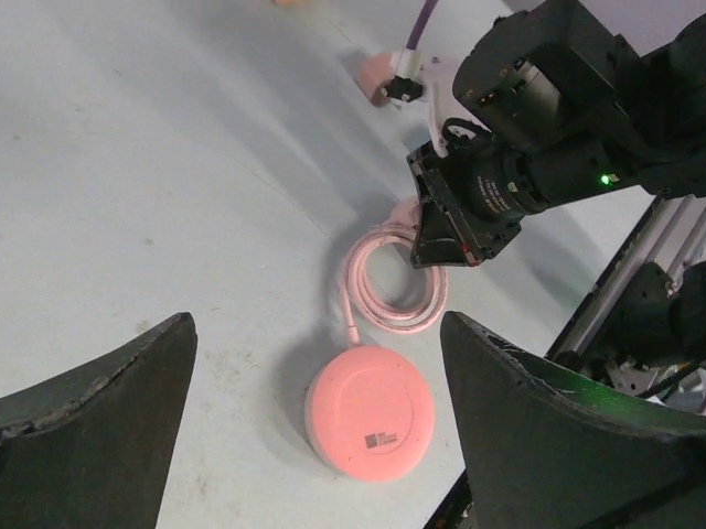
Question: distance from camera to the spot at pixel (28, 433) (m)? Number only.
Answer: 0.062

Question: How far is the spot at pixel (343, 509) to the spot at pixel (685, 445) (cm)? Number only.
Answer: 36.0

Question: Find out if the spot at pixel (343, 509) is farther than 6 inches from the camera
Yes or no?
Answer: yes

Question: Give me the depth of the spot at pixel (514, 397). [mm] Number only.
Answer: 94

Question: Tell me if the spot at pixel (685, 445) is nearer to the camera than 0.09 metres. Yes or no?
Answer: yes

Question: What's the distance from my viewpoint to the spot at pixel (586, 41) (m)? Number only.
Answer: 0.235

